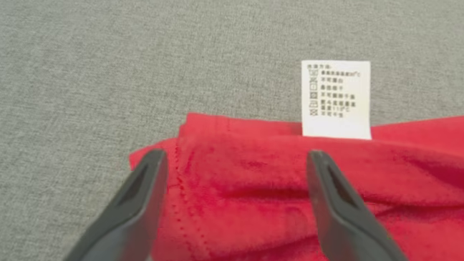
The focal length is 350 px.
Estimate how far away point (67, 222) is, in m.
0.134
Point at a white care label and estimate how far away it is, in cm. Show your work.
Pixel: (336, 99)
Edge pixels: (336, 61), (336, 137)
Size in the image = 137 - 61 = 76 px
True size ≈ 2.9 cm
Distance from the camera = focal length · true size / size in the image = 350 · 2.9 / 76 = 13.4 cm
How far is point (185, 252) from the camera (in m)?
0.108
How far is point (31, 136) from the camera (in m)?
0.157
